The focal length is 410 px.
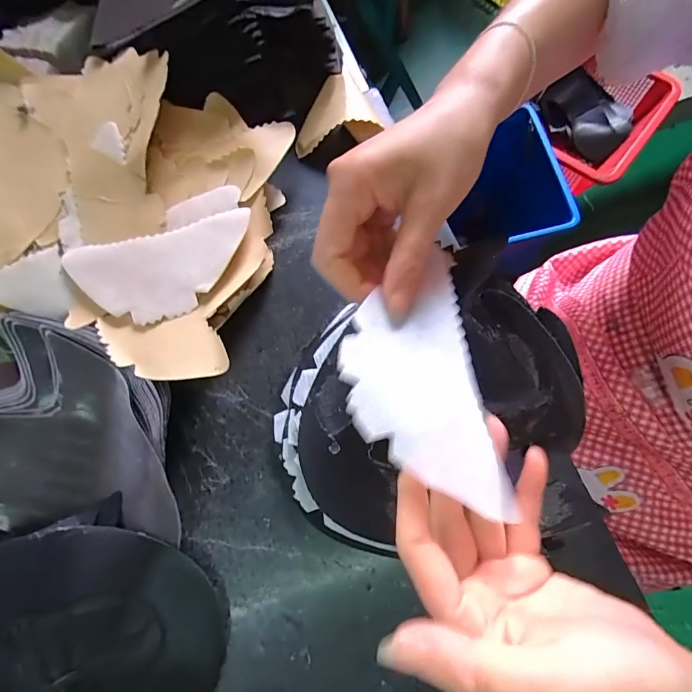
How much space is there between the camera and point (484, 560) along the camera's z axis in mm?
202

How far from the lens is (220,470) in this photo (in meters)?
0.297

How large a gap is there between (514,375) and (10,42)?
543 mm

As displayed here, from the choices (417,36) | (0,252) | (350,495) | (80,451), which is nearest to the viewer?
(350,495)

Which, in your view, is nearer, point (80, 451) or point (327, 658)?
point (327, 658)

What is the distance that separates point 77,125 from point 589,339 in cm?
46.7

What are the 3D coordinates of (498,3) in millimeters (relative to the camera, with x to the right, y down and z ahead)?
(579, -1302, 1559)

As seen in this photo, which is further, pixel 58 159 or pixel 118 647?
pixel 58 159

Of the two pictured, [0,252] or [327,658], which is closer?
[327,658]

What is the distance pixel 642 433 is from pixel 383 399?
24.5cm

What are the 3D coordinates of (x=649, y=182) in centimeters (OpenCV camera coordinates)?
(85.5, -46.1, 115.7)

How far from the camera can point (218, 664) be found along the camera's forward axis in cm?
26.1

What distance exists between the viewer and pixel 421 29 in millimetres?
1458

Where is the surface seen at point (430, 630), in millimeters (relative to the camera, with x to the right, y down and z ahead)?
(29, 99, 142)

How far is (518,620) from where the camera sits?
169 mm

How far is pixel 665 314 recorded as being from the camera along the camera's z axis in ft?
0.841

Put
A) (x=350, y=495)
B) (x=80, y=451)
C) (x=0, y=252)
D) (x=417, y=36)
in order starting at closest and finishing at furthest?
(x=350, y=495) < (x=80, y=451) < (x=0, y=252) < (x=417, y=36)

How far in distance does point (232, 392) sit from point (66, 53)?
1.218ft

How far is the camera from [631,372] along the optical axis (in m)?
0.319

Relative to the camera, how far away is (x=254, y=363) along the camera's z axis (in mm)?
319

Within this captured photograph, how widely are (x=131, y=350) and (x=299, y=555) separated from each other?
188mm

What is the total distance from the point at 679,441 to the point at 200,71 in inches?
18.67

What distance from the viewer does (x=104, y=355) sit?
11.61 inches
